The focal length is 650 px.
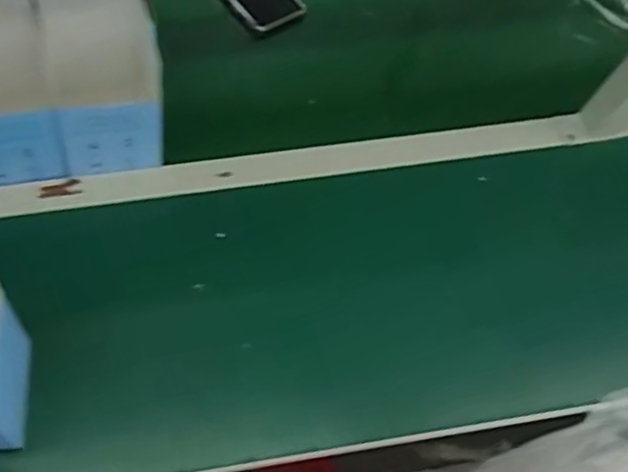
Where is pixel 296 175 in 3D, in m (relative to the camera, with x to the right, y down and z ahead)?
(-0.030, -0.067, 0.758)

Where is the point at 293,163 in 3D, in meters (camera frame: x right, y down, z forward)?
(-0.034, -0.081, 0.756)

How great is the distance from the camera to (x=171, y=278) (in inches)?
33.77

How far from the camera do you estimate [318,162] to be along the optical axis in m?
0.761

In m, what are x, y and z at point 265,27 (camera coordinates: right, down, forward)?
(-0.075, -0.269, 0.866)

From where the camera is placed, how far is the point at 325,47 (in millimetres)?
940

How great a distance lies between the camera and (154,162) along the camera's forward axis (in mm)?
712

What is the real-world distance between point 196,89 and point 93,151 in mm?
304

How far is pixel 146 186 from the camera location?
27.95 inches

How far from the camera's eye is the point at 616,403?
691 mm

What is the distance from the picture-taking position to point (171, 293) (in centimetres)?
86.2

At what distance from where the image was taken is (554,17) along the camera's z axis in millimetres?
1059

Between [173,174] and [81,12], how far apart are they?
0.649ft

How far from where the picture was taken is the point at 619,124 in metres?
0.846
